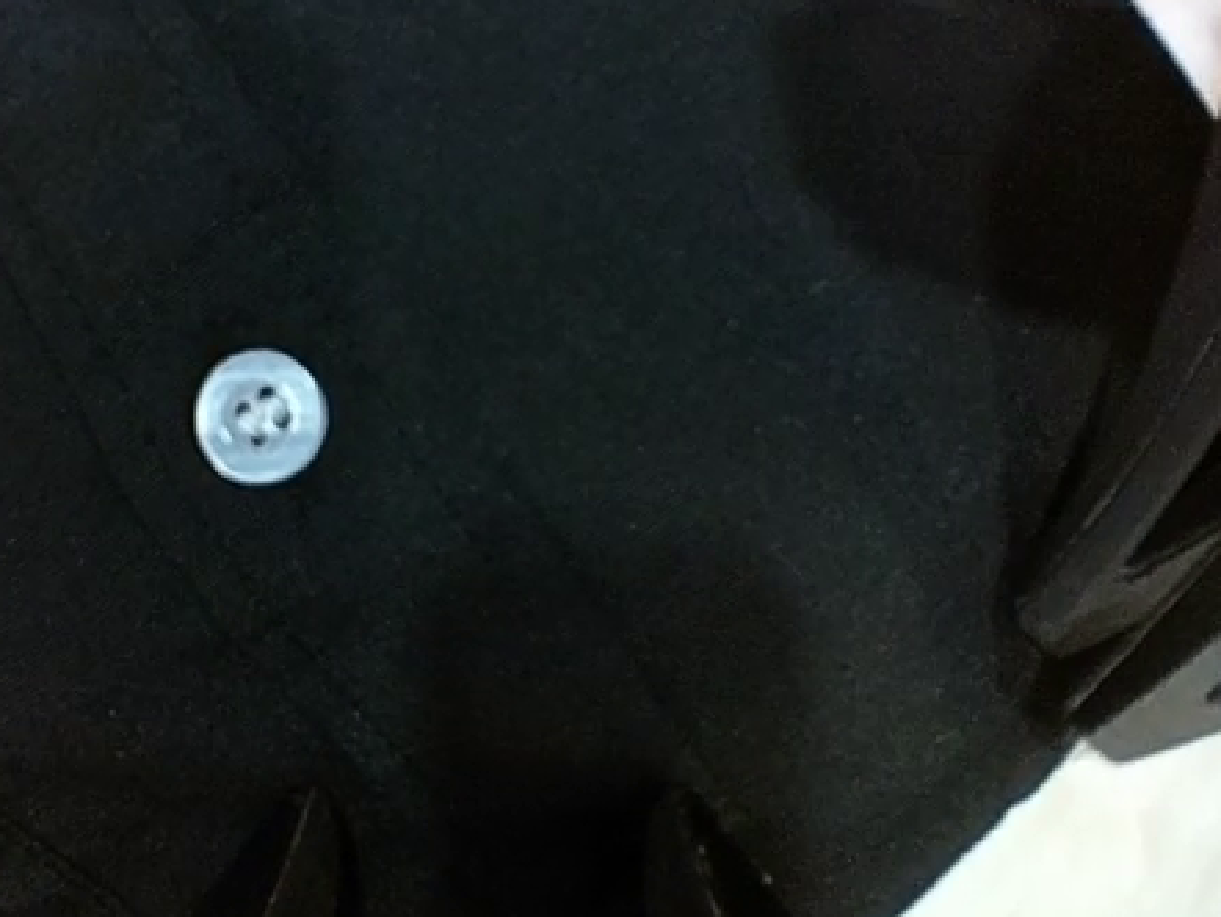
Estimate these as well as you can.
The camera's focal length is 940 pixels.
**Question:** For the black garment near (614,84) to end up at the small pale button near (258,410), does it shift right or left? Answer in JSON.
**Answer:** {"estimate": "left"}

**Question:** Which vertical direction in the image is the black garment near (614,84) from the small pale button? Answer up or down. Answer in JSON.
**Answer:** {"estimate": "up"}

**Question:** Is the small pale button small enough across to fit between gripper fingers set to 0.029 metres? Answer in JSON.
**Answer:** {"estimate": true}

